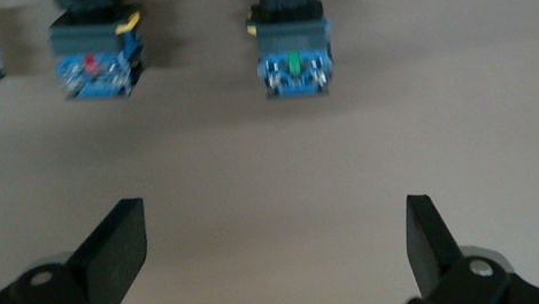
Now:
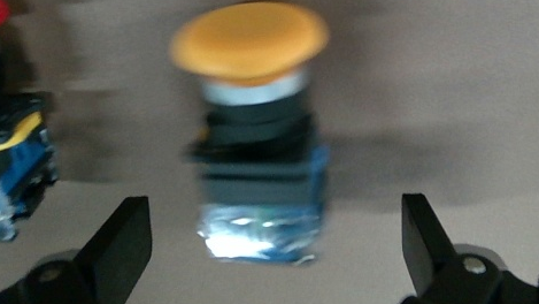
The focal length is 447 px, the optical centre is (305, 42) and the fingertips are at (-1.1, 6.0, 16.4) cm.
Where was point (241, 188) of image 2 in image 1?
[280, 40]
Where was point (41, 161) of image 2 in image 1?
[137, 51]
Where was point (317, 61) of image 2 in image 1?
out of view
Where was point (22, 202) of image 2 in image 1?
[131, 74]
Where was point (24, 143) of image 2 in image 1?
[131, 33]
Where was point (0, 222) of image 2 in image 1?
[121, 83]
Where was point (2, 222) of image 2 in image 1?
[123, 82]
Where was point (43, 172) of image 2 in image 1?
[138, 59]
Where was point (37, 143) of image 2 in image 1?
[133, 39]
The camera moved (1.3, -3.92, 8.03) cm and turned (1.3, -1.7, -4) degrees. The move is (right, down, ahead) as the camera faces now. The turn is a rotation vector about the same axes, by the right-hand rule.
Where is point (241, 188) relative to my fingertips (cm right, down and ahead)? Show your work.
In image 1: (280, 40)
Lens distortion: small
Corrected for the turn = (280, 40) rotated by (-1.3, 1.7, 4) degrees = (293, 49)
Disparity in y = 49 − 188 = -139 px
Pixels from centre = 49 − 42 = 7 px
Depth = (focal length × move down − pixels from centre × move ahead) / disparity = (447 × (-3.92) − 7 × 8.03) / (-139) = (-1752.24 − 56.21) / (-139) = -1808.45 / (-139) = 13.0 cm
Right of the camera = (x − centre x) × depth / focal length = (241 − 305) × 13.0 / 447 = -1.9 cm
Down from the camera = (y − centre y) × depth / focal length = (188 − 42) × 13.0 / 447 = 4.2 cm
From the fingertips = (right, down, depth) − fingertips = (-1.9, 4.2, 13.0) − (-1.1, 6.0, 16.4) = (-0.8, -1.8, -3.4) cm
Would the fingertips close on that exact spot? no
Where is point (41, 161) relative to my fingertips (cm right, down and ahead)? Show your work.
In image 1: (137, 51)
Lens distortion: small
Corrected for the turn = (137, 51) rotated by (-1.3, 1.7, 4) degrees = (151, 50)
Disparity in y = 50 − 161 = -111 px
Pixels from centre = 50 − 42 = 8 px
Depth = (focal length × move down − pixels from centre × move ahead) / disparity = (447 × (-3.92) − 8 × 8.03) / (-111) = (-1752.24 − 64.24) / (-111) = -1816.48 / (-111) = 16.4 cm
Right of the camera = (x − centre x) × depth / focal length = (41 − 305) × 16.4 / 447 = -9.7 cm
Down from the camera = (y − centre y) × depth / focal length = (161 − 42) × 16.4 / 447 = 4.4 cm
From the fingertips = (right, down, depth) − fingertips = (-9.7, 4.4, 16.4) − (-1.1, 6.0, 16.4) = (-8.6, -1.6, 0.0) cm
Would the fingertips close on that exact spot? no
